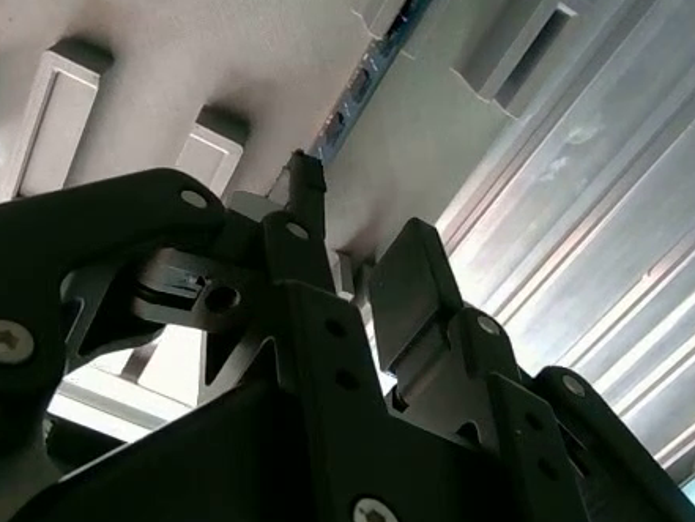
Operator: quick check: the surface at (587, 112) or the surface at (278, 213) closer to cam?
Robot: surface at (278, 213)
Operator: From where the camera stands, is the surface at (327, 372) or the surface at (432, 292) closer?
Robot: surface at (327, 372)
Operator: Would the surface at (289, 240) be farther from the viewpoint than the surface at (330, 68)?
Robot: Nope
